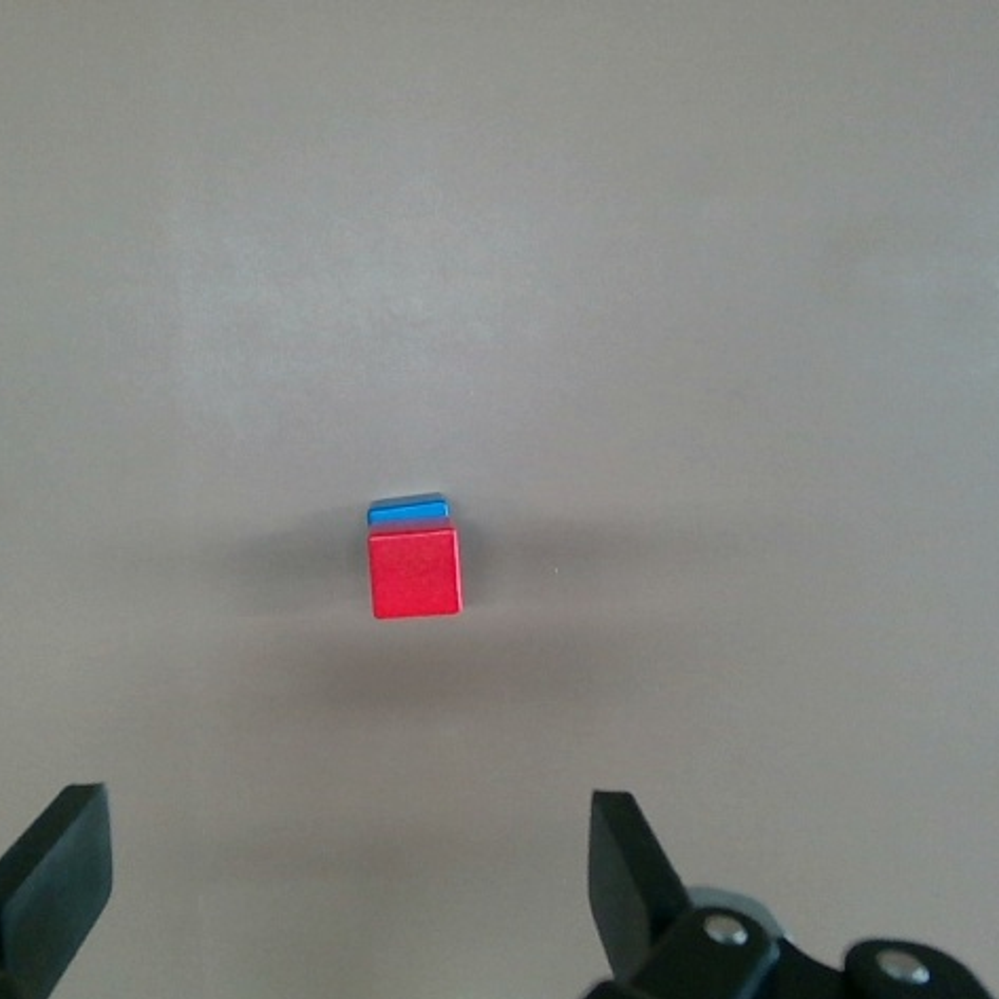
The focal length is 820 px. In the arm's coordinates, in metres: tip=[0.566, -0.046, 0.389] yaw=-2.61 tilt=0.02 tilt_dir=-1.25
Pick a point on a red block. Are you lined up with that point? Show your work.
Red block: pixel (412, 558)
Going straight down, the gripper lands at: (384, 564)
Error right in the picture: about 0.016 m
Error up in the picture: about 0.003 m
Picture right, in the arm's axes = (cos(yaw), sin(yaw)) = (cos(-2.61), sin(-2.61)) = (-0.862, -0.507)
Picture up, in the arm's axes = (-sin(yaw), cos(yaw)) = (0.507, -0.862)
Move = error right * picture right + error up * picture up = 0.016 * (-0.862, -0.507) + 0.003 * (0.507, -0.862) = (-0.012, -0.011) m
New position = tip + move = (0.566, -0.046) + (-0.012, -0.011) = (0.554, -0.057) m
Distance to move = sqrt((-0.012)^2 + (-0.011)^2) = 0.016 m
Lined up (within 0.02 m)? 0.016 < 0.02, so yes
